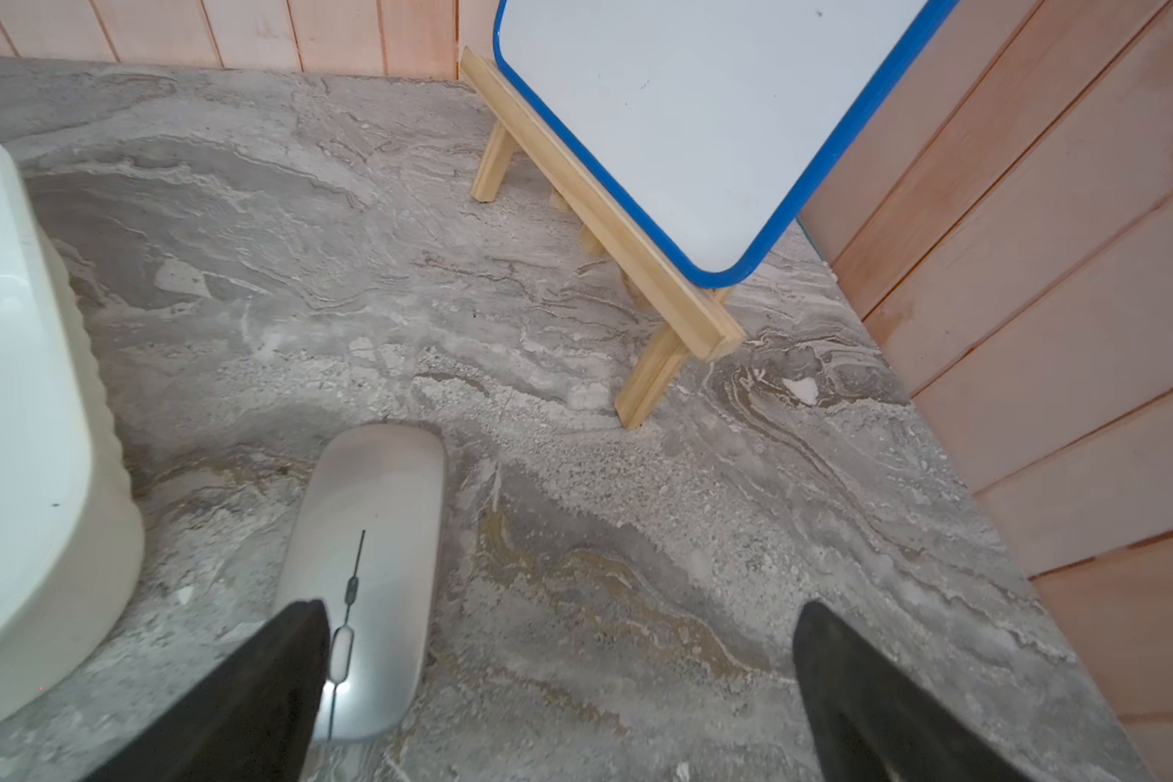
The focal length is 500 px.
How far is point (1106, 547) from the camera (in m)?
0.27
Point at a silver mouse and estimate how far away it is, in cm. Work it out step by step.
Pixel: (370, 574)
Edges: (280, 572), (433, 593)
Size in pixels = √((433 - 280)² + (593 - 572)²) = 154 px
True size ≈ 6.0 cm
Distance from the camera = focal length · true size / size in pixels = 500 · 6.0 / 154 = 19.5 cm
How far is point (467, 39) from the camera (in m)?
0.43
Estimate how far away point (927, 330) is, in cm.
36.4
